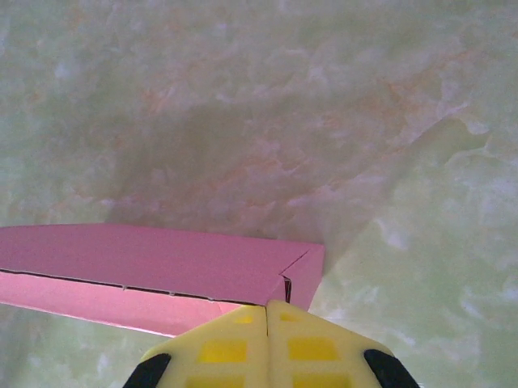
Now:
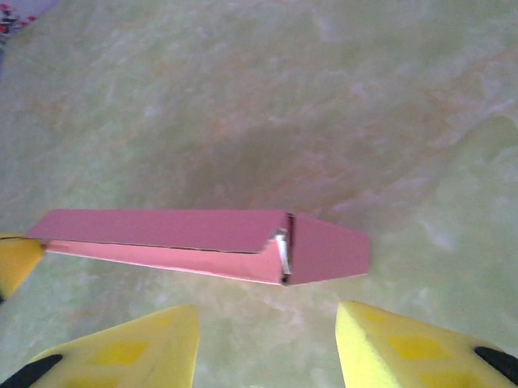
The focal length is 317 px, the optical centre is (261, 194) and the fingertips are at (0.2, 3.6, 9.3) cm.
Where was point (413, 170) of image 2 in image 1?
[371, 168]
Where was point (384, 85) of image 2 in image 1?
[344, 72]
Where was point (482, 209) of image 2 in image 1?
[433, 211]
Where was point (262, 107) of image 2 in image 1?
[209, 82]
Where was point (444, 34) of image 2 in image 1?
[408, 24]
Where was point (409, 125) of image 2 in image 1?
[369, 119]
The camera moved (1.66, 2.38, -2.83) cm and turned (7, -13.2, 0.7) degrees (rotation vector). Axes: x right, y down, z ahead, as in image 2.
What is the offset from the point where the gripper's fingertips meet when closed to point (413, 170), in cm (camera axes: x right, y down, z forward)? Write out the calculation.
Same point in image 1: (371, 168)
Lens distortion: small
Without the rotation = (371, 168) rotated by (-7, 13.2, -0.7) degrees = (461, 204)
Disparity in x = 461 - 413 = 48 px
Pixels from centre = 461 - 261 = 200 px
Depth = (focal length × move right - pixels from centre × move ahead) / disparity = (317 × 1.66 - 200 × (-2.83)) / 48 = (526.22 - (-566)) / 48 = 1092.22 / 48 = 22.8 cm
Right of the camera ≈ 11.1 cm
Down from the camera ≈ -1.7 cm
Offset = (right, down, depth) - fingertips = (11.1, -1.7, 22.8) - (0.2, 3.6, 9.3) = (10.9, -5.3, 13.5) cm
Is that point where the fingertips would close? no
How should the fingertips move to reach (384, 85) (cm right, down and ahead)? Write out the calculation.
Same point in image 1: (344, 72)
Lens distortion: small
Without the rotation = (344, 72) rotated by (-7, 13.2, -0.7) degrees = (422, 104)
Disparity in x = 422 - 384 = 38 px
Pixels from centre = 422 - 261 = 161 px
Depth = (focal length × move right - pixels from centre × move ahead) / disparity = (317 × 1.66 - 161 × (-2.83)) / 38 = (526.22 - (-455.63)) / 38 = 981.85 / 38 = 25.8 cm
Right of the camera ≈ 10.1 cm
Down from the camera ≈ -9.0 cm
Offset = (right, down, depth) - fingertips = (10.1, -9.0, 25.8) - (0.2, 3.6, 9.3) = (9.9, -12.6, 16.5) cm
Is that point where the fingertips would close? no
